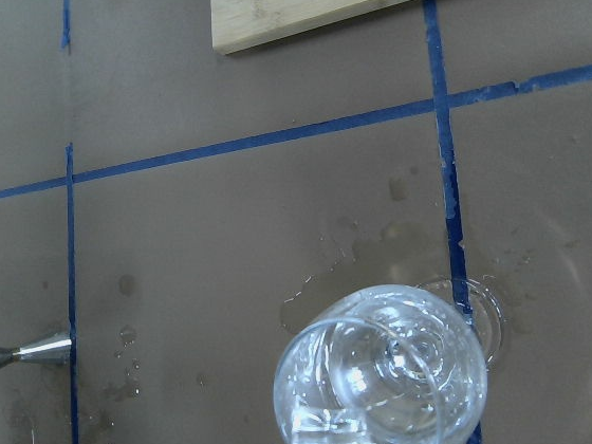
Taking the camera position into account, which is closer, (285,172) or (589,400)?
(589,400)

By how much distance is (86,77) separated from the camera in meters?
0.529

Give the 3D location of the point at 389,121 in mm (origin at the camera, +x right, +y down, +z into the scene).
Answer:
(71, -77, 373)

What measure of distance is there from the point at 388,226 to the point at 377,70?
122mm

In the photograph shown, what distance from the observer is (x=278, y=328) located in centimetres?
40.6

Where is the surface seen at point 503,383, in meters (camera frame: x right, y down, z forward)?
(0.138, 0.107, 0.329)

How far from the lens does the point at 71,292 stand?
52.2 cm

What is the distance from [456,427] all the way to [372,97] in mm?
250

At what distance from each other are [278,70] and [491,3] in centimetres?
17.1

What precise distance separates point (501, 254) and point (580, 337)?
0.068m

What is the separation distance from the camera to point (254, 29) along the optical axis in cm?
41.2

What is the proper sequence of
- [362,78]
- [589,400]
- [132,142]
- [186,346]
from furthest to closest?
[132,142] → [186,346] → [362,78] → [589,400]

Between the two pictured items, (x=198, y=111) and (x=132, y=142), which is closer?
(x=198, y=111)

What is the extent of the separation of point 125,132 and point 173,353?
0.745ft

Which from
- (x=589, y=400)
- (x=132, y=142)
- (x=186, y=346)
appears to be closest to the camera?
(x=589, y=400)

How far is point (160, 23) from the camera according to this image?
48.4 centimetres

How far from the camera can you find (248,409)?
0.415 metres

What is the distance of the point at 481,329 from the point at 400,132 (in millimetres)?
152

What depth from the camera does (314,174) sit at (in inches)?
15.70

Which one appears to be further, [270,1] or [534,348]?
[270,1]

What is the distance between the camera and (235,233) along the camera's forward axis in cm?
43.1

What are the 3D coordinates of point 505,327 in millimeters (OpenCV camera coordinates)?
(140, 70, 330)

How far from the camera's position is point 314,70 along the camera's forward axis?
40.3 cm
